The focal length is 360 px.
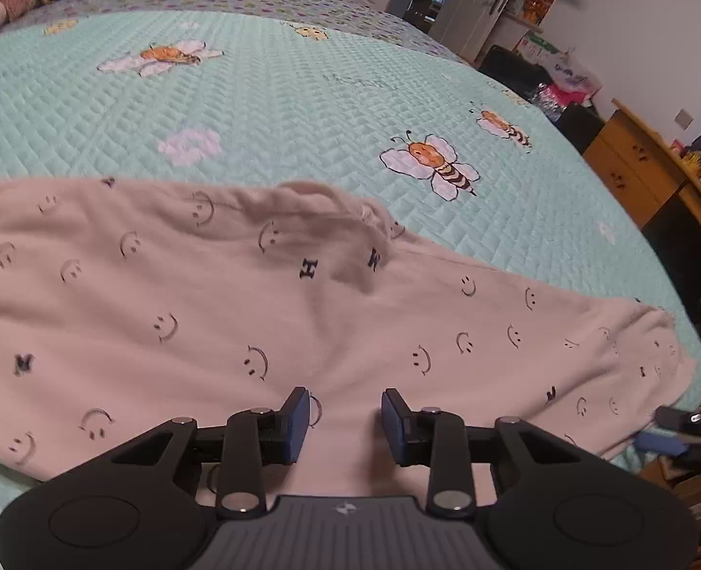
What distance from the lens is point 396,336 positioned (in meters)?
0.190

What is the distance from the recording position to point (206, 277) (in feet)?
0.566

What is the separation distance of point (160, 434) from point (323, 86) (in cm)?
43.7

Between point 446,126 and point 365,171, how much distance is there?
236 mm

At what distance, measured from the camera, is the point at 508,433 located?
0.079 meters

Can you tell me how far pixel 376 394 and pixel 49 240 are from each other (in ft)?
0.636

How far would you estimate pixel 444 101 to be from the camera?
0.537m

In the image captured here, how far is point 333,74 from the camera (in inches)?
17.88

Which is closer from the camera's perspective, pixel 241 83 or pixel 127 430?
pixel 127 430

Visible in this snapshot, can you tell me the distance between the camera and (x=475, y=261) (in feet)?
0.810

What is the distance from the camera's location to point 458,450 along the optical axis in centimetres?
7.4

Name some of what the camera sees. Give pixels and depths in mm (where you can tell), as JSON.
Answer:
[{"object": "wooden dresser", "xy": [641, 165]}, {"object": "mint quilted bedspread", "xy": [303, 102], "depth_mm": 356}]

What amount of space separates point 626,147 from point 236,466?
1506mm

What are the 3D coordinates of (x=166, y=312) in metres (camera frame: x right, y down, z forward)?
(-0.086, 0.012, 0.153)

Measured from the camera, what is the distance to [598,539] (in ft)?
0.119

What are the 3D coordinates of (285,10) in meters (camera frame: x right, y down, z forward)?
(-0.166, -0.734, 0.744)

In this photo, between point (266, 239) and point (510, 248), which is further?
point (510, 248)

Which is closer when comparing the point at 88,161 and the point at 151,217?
the point at 151,217
